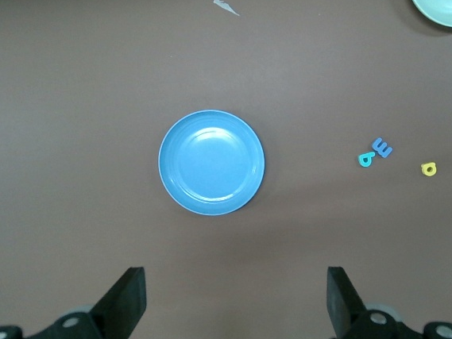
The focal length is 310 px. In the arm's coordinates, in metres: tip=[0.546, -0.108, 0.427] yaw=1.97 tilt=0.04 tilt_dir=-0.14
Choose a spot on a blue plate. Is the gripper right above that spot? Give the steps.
Blue plate: at (210, 153)
Spot straight below the gripper: (256, 162)
Offset right in the picture ~ -0.087 m
Offset up in the picture ~ 0.017 m
Picture right, in the arm's axes = (cos(yaw), sin(yaw)) = (cos(1.97), sin(1.97)) = (-0.389, 0.921)
Picture up, in the arm's axes = (-sin(yaw), cos(yaw)) = (-0.921, -0.389)
Move = offset right * picture right + offset up * picture up = -0.087 * (-0.389, 0.921) + 0.017 * (-0.921, -0.389) = (0.018, -0.087) m
Target = tip + move = (0.546, -0.108) + (0.018, -0.087) = (0.564, -0.195) m
Distance to move = sqrt(0.018**2 + (-0.087)**2) = 0.089 m
Lined up (within 0.02 m)? 0.089 >= 0.02, so no
